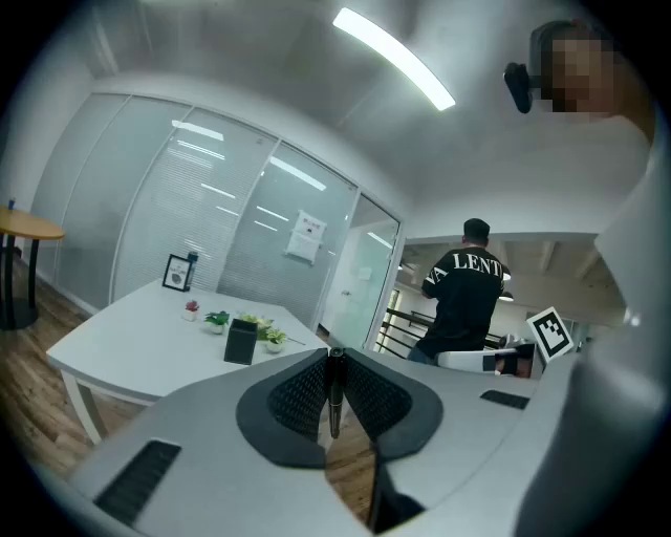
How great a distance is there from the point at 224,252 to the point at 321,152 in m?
1.58

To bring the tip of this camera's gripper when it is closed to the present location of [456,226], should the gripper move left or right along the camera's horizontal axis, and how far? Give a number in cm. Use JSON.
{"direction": "right", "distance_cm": 159.5}

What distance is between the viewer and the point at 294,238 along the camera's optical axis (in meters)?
1.58

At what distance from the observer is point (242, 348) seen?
423 millimetres

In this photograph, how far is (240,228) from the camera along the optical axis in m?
1.33

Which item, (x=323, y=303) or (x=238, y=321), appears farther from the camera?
(x=323, y=303)

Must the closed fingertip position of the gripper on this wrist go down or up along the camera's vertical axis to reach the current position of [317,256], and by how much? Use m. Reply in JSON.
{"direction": "up", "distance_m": 0.201}

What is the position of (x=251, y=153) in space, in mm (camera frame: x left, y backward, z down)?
(865, -1295, -1193)

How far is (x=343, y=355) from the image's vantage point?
0.10 meters

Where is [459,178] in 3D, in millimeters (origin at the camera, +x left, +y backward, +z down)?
(-1880, -1838, -1381)

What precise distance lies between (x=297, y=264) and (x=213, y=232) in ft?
2.85

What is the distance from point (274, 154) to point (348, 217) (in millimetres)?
1113

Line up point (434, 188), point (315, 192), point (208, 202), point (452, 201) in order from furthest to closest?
point (434, 188), point (452, 201), point (315, 192), point (208, 202)

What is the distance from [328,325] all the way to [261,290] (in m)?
1.84

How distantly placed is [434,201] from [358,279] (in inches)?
70.67

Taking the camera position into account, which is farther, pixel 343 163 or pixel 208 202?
pixel 343 163

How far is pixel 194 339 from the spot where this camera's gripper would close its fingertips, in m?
0.62

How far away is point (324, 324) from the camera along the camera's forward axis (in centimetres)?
303.3

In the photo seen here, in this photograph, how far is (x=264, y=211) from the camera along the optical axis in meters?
1.43

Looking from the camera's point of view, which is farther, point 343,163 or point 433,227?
point 433,227

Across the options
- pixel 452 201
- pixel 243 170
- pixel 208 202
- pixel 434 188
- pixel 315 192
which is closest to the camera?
pixel 208 202

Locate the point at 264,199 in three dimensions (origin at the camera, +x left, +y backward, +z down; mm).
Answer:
(699, -1413, -692)

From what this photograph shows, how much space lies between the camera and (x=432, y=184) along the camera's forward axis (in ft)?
7.33

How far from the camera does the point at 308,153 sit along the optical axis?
1.56 m

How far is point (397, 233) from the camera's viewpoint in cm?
237.2

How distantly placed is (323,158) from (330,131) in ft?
1.74

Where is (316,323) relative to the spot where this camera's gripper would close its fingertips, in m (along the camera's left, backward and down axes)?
(0.231, -1.647, 0.566)
